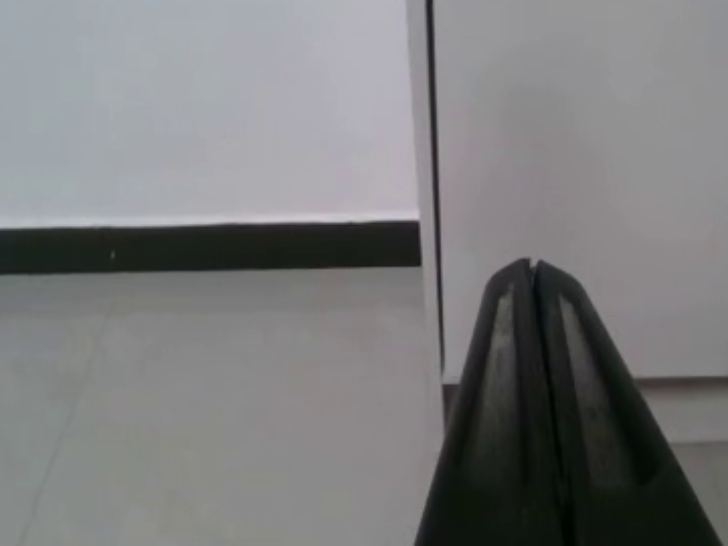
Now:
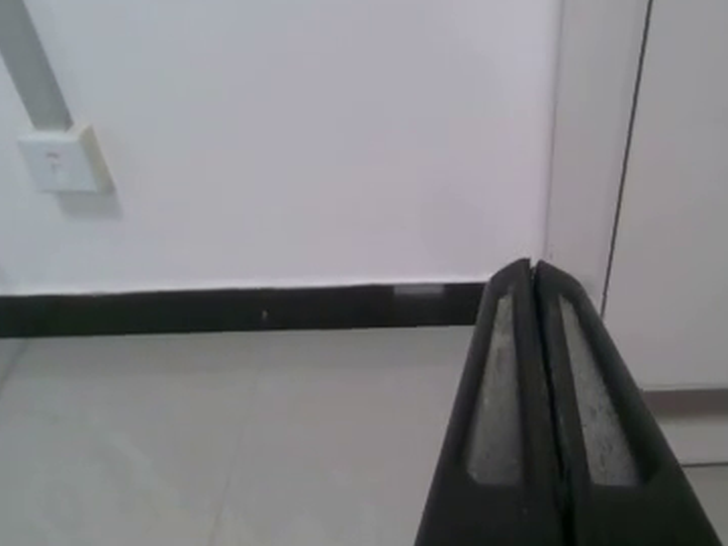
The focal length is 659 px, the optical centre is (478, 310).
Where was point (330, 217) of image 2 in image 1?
[160, 148]
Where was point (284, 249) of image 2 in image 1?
[112, 185]
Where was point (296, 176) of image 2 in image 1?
[106, 100]
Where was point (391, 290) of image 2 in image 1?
[248, 232]
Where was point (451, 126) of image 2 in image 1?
[288, 39]
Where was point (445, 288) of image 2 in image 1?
[312, 230]
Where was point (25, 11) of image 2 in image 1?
out of view
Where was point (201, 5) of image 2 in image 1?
out of view
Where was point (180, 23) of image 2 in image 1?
out of view
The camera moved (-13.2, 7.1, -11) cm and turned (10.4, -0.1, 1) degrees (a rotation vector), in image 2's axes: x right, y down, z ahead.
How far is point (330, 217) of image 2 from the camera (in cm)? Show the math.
In image 1: (160, 148)
Lens distortion: small
With the camera's turn undone = (160, 148) rotated by (-10.4, 0.1, -1) degrees = (168, 276)
Disparity in x = 168 − 330 = -162 px
Pixels from centre = 168 − 478 = -310 px
Depth = (focal length × move right − pixels from centre × move ahead) ÷ disparity = (659 × (-13.2) − (-310) × (-11)) ÷ (-162) = (-8698.8 − 3410) ÷ (-162) = -12108.8 ÷ (-162) = 74.7 cm
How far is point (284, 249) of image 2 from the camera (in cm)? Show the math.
In image 1: (112, 185)
Lens distortion: small
With the camera's turn undone = (112, 185) rotated by (-10.4, 0.1, -1) degrees = (119, 312)
Disparity in x = 119 − 284 = -165 px
Pixels from centre = 119 − 478 = -359 px
Depth = (focal length × move right − pixels from centre × move ahead) ÷ disparity = (659 × (-13.2) − (-359) × (-11)) ÷ (-165) = (-8698.8 − 3949) ÷ (-165) = -12647.8 ÷ (-165) = 76.7 cm
